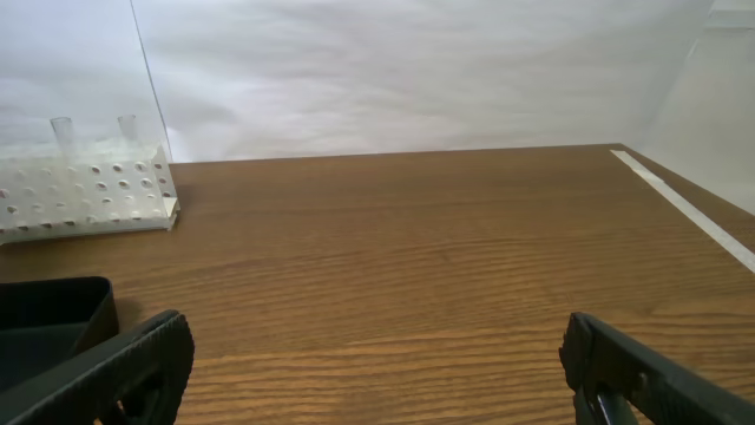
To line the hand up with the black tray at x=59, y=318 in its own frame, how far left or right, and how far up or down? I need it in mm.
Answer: left: 268 mm and down: 153 mm
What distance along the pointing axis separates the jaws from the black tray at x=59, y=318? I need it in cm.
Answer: 16.3 cm
